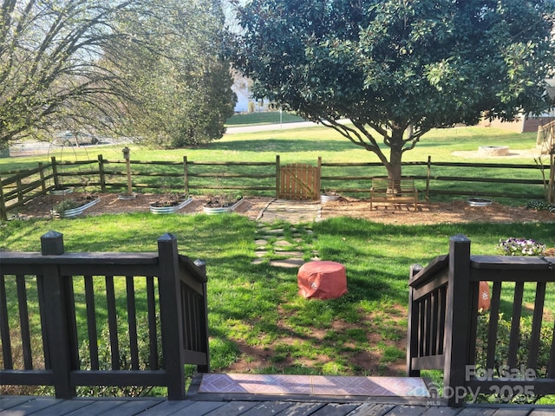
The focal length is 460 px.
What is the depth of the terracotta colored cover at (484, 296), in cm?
544.9
